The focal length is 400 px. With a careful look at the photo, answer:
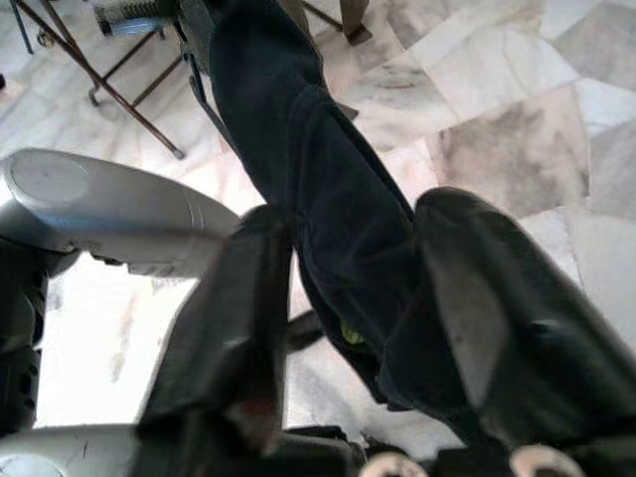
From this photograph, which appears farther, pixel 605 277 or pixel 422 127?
pixel 422 127

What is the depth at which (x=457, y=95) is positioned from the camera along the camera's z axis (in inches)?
39.61

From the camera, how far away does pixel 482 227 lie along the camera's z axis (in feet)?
0.23

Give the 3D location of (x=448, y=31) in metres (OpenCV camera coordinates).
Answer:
(0.358, -0.563, 1.111)

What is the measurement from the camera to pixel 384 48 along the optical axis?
1.17 meters

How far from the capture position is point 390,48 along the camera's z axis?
1156mm

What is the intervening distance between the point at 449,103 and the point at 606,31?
389mm

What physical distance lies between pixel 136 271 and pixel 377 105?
85.3 centimetres

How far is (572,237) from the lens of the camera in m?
0.78

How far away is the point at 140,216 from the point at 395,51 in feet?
3.33

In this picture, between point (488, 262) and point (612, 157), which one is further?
point (612, 157)

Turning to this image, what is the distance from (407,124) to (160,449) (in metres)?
1.03

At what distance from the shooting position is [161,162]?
1.23m

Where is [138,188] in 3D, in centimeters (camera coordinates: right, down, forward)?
(-16.2, -4.1, 35.7)

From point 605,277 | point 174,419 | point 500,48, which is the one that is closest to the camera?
point 174,419

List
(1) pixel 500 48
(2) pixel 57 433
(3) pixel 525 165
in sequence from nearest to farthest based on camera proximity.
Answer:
(2) pixel 57 433, (3) pixel 525 165, (1) pixel 500 48

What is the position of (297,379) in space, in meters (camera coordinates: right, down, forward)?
(-0.044, 0.291, 0.804)

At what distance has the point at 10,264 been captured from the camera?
27.9cm

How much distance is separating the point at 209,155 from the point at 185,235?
0.85 m

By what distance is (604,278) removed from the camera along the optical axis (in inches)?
29.00

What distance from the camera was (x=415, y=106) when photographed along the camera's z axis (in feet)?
3.39

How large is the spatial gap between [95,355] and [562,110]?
4.042 feet

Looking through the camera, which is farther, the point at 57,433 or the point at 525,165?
the point at 525,165
